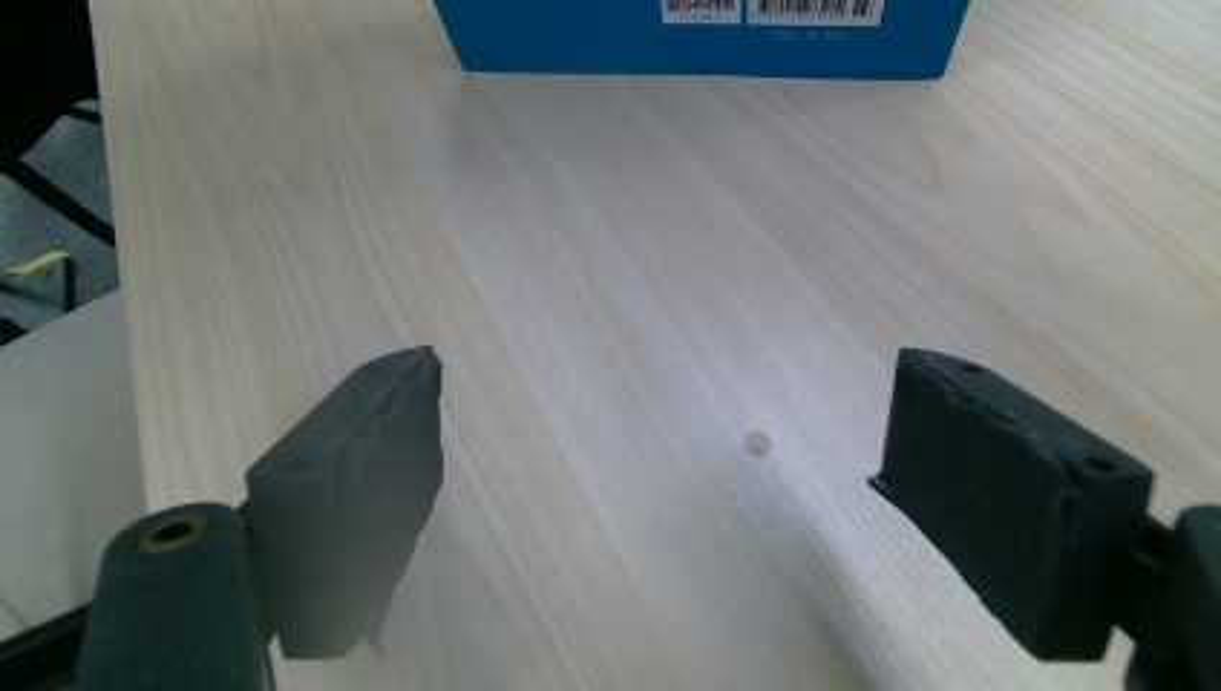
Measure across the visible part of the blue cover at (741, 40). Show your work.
Real size ≈ 16.9 cm
Opposite edges: (453, 40), (954, 40)
Size in pixels = 954 − 453 = 501 px
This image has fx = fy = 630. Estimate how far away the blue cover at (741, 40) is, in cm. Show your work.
Distance = focal length × real size ÷ size in pixels = 630 × 16.9 ÷ 501 = 21.3 cm
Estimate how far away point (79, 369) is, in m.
0.28
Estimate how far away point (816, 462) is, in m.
0.15
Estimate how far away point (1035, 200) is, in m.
0.17
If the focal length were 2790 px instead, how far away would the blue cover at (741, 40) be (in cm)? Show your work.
Distance = focal length × real size ÷ size in pixels = 2790 × 16.9 ÷ 501 = 94.1 cm
